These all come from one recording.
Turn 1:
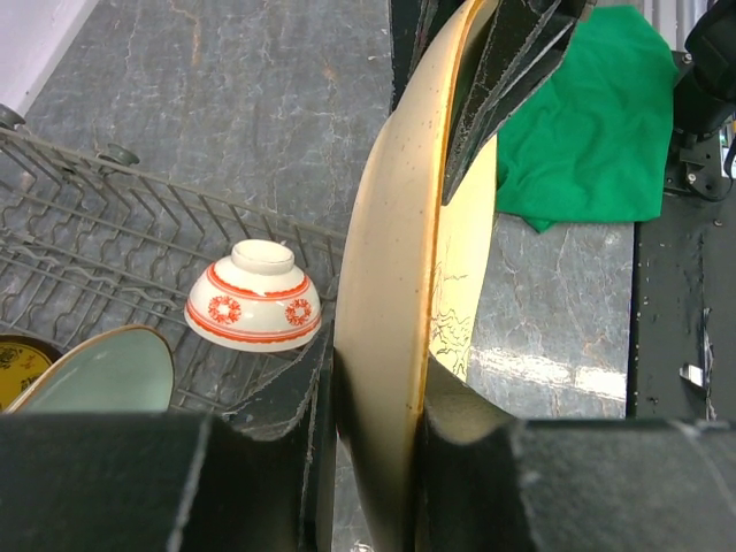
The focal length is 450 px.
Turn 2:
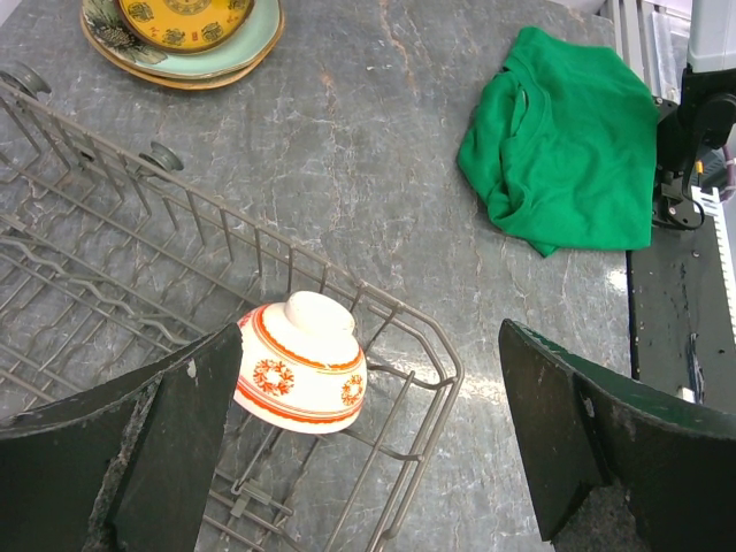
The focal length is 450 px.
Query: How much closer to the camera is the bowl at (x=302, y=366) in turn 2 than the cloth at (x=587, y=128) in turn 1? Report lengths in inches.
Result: 8 in
